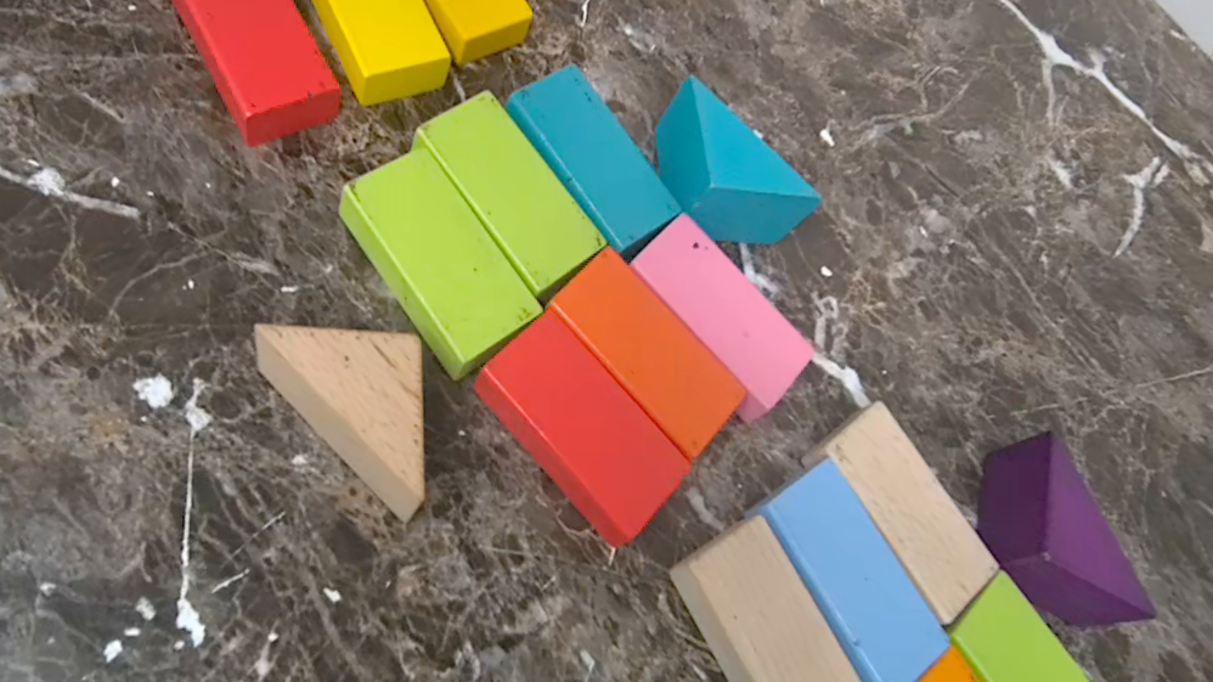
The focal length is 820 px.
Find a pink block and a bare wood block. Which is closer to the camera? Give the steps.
Pink block: at (684, 266), depth ≈ 25.7 cm
Bare wood block: at (789, 671), depth ≈ 22.2 cm
Comparison: 22.2 < 25.7
Closer to the camera: bare wood block
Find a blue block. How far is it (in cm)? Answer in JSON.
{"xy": [870, 601], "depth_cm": 23.5}
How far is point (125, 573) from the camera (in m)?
0.198
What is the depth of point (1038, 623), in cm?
24.8
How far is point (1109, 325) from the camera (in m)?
0.325
